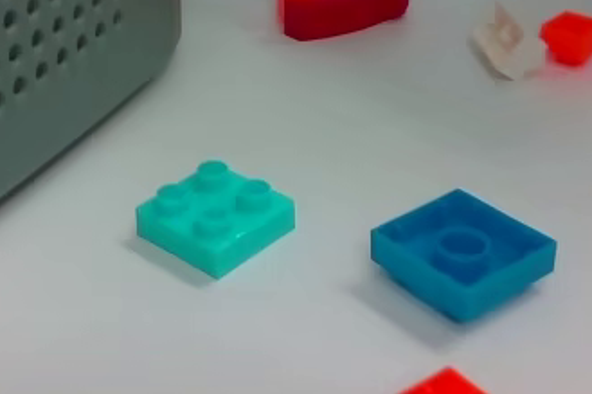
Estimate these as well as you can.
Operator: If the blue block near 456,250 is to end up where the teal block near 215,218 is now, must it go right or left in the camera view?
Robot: left
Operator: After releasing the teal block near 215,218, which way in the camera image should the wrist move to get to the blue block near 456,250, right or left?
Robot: right
